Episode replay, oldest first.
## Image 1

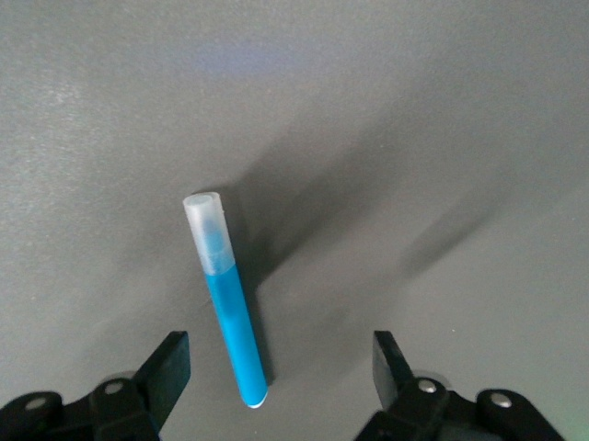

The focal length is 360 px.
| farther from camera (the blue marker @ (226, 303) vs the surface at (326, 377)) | surface at (326, 377) |
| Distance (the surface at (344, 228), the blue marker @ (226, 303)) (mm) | 67 |
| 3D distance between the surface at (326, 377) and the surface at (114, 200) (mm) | 157 |
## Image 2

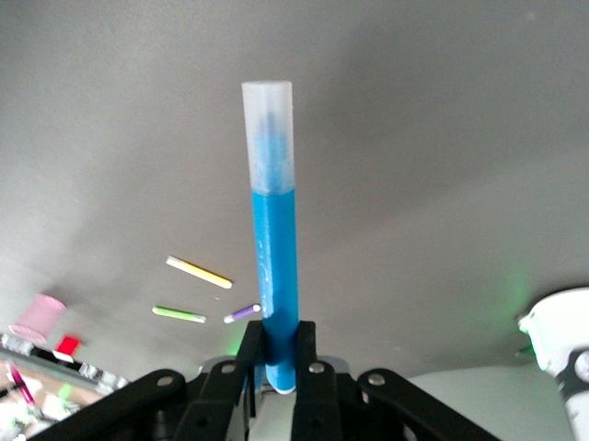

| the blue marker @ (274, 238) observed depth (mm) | 124 |
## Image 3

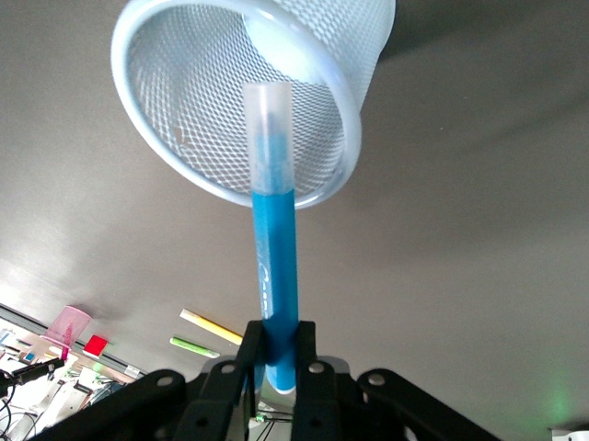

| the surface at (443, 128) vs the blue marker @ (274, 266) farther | surface at (443, 128) |
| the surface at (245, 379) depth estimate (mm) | 118 |
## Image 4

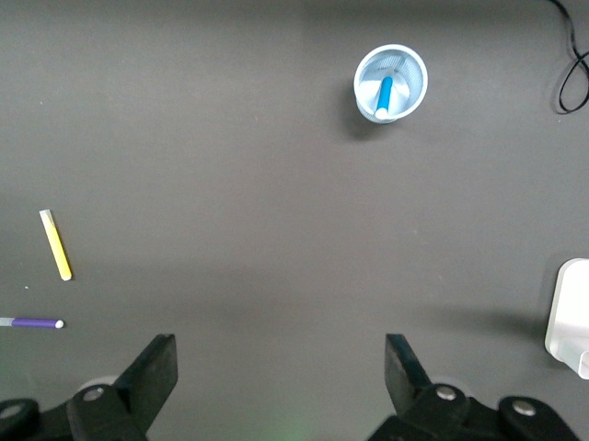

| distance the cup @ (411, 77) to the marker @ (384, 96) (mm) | 47 |
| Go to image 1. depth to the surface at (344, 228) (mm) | 174 |
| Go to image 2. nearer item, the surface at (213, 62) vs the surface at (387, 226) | surface at (213, 62) |
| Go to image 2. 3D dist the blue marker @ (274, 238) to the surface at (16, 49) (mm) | 453 |
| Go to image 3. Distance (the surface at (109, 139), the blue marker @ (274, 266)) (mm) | 265 |
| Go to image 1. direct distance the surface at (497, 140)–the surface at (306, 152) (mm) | 90 |
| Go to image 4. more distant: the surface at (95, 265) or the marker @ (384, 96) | surface at (95, 265) |
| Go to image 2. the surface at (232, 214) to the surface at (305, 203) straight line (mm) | 123 |
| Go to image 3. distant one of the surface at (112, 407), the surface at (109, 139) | surface at (109, 139) |
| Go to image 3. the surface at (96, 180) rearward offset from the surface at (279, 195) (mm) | 267 |
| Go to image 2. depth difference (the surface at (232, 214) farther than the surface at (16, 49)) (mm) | 158 |
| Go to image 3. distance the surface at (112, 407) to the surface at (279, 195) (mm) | 80 |
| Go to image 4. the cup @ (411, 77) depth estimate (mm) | 464 |
